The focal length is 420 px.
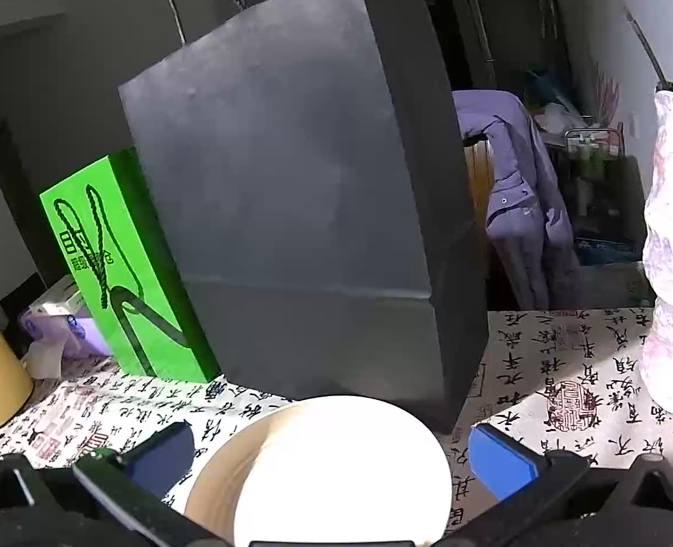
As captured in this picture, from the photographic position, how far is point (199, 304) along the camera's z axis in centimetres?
39.8

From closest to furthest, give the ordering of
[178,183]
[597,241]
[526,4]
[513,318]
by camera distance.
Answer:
1. [178,183]
2. [513,318]
3. [597,241]
4. [526,4]

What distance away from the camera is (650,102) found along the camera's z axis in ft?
3.380

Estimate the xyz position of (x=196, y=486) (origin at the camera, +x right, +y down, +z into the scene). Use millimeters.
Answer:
(-112, 165, 290)

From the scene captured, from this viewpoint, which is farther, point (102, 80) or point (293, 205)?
point (102, 80)

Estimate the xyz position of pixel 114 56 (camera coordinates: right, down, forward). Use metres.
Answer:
(-1.584, -1.636, 2.494)

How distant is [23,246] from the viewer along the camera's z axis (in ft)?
7.709

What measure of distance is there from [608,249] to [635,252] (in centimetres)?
11.2

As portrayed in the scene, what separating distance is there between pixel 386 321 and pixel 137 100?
10.92 inches

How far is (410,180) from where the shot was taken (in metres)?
0.226

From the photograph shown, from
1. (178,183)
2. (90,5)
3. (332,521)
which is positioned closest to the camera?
(332,521)

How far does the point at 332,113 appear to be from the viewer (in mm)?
232

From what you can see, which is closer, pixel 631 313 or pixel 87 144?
pixel 631 313

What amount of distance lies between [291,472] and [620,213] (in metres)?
1.752

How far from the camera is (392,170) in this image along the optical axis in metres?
0.229

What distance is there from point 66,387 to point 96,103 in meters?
2.974

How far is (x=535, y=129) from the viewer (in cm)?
86.1

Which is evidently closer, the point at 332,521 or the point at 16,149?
the point at 332,521

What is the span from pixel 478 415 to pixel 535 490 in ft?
0.897

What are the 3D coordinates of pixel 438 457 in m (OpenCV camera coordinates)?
(0.070, 0.123, 0.263)

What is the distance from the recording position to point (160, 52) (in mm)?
2447

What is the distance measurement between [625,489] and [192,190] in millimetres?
340

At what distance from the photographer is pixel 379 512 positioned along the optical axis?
0.864 ft
